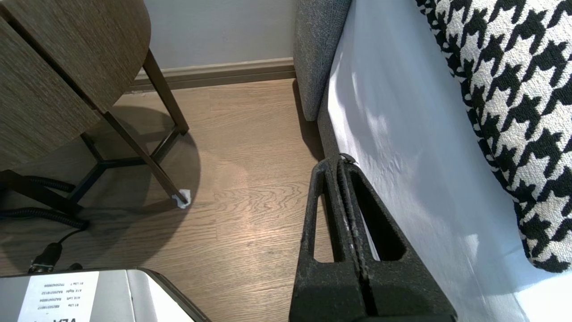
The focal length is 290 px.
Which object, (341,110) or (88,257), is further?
(88,257)

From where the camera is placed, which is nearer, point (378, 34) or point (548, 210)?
point (548, 210)

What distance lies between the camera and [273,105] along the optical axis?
3.176ft

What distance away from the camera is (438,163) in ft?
0.790

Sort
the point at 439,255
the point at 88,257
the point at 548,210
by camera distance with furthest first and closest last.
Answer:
1. the point at 88,257
2. the point at 439,255
3. the point at 548,210

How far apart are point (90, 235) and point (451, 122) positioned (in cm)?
83.9

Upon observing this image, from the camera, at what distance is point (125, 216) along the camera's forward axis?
0.762 meters

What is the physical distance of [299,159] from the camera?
0.874m

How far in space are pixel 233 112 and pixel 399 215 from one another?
0.738 meters

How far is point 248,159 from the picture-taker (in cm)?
86.6

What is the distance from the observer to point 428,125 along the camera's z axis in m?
0.245

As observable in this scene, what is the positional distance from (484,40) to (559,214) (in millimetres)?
107

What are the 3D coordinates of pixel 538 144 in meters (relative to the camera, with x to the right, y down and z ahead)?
(0.133, -0.009, 0.150)

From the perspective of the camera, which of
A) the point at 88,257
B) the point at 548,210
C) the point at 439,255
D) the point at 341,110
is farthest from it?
the point at 88,257

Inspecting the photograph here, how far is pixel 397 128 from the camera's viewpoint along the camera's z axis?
0.962ft

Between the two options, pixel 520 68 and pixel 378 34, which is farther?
pixel 378 34

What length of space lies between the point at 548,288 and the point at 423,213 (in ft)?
0.351

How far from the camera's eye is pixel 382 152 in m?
0.338

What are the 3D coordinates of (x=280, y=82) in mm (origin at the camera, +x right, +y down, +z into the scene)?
(-22, -278, 1016)

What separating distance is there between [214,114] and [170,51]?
222mm

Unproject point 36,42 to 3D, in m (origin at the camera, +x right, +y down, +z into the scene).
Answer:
(-0.229, -0.109, 0.260)

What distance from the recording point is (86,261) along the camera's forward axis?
2.284 ft

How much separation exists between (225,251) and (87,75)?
53.6cm
